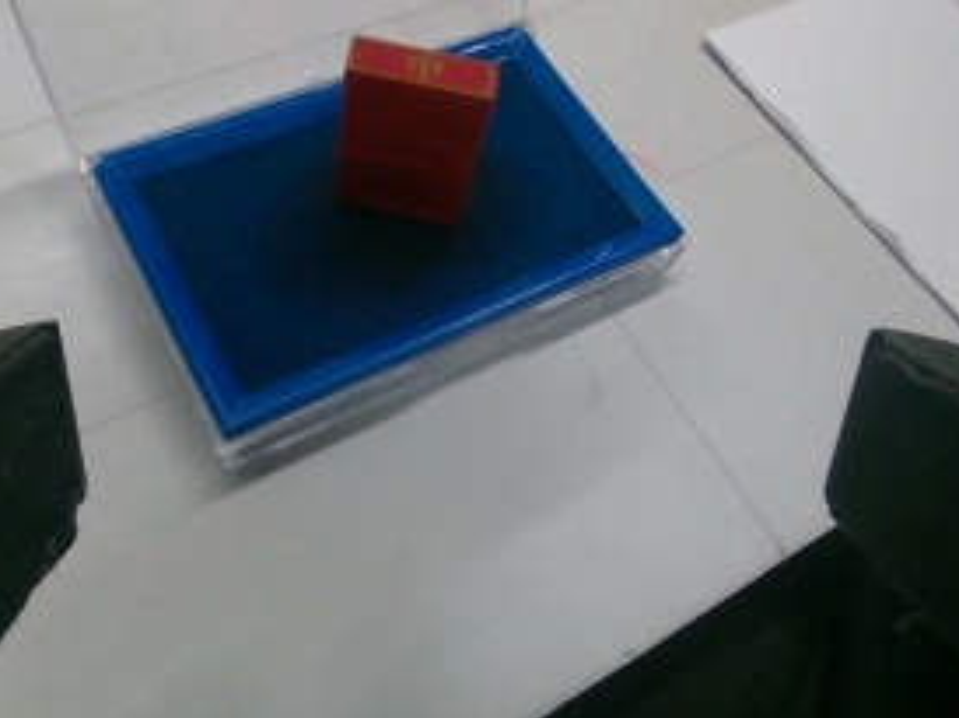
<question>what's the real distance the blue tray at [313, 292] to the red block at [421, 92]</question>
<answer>Just about 5.2 centimeters.</answer>
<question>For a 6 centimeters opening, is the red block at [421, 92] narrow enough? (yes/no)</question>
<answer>yes</answer>
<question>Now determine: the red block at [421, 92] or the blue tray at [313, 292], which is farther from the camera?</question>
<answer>The blue tray, by depth.</answer>
